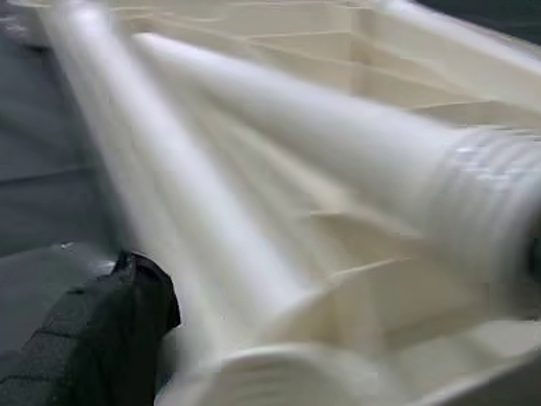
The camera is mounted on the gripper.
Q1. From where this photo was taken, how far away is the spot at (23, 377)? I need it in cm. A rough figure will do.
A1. 7cm

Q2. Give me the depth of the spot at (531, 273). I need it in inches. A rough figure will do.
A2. 4in

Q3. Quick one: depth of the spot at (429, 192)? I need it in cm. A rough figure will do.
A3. 12cm

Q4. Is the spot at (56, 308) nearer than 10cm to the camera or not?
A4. Yes

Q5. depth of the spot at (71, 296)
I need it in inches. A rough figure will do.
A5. 3in

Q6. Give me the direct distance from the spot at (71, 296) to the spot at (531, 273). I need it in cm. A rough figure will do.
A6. 8cm

